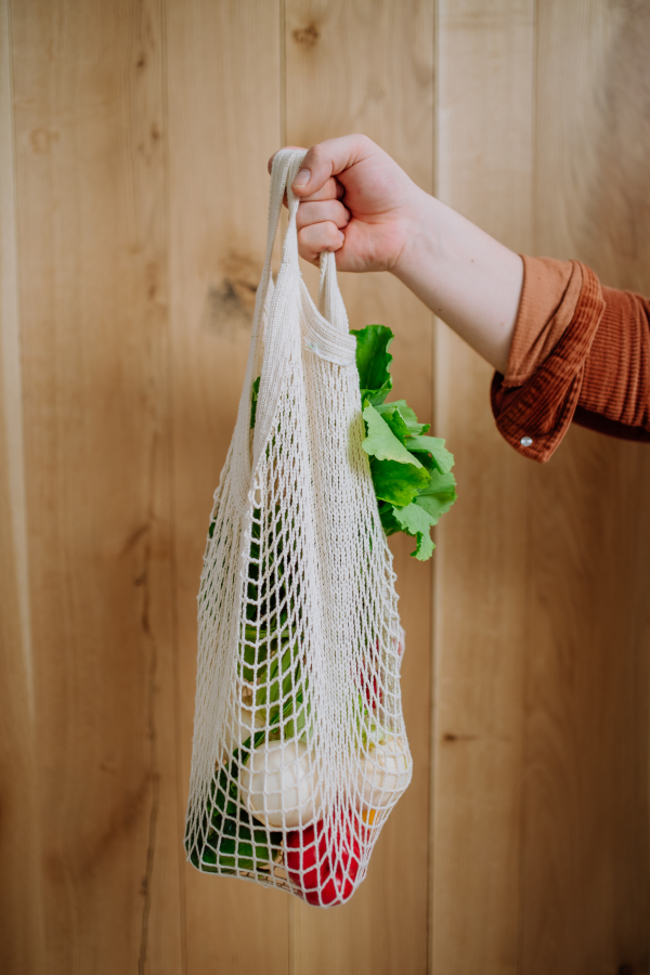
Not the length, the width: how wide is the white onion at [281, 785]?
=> ~61mm
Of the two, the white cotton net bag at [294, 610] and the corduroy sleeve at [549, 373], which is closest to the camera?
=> the white cotton net bag
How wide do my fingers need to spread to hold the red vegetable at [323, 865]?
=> ~56mm
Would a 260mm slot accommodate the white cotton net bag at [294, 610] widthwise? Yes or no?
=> yes
